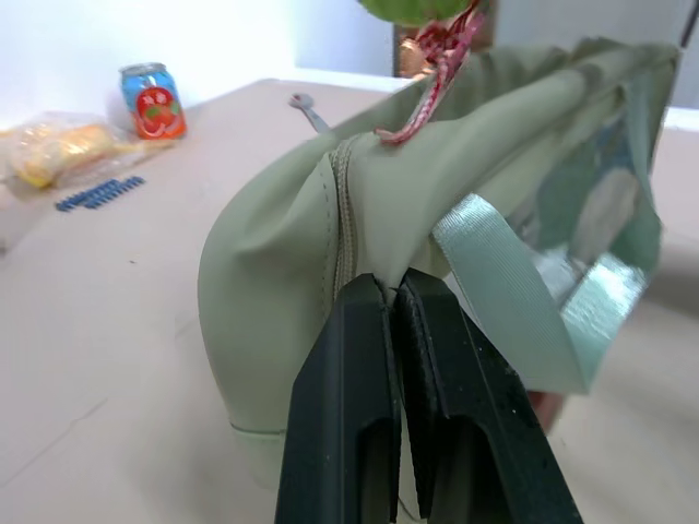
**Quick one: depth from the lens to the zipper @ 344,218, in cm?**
11.2 centimeters

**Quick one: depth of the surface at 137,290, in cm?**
30.8 centimeters

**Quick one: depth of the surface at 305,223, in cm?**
11.1 centimeters

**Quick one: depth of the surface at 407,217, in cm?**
9.9 centimeters

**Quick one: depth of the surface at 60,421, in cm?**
22.2 centimeters

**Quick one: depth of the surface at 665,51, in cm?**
18.2 centimeters

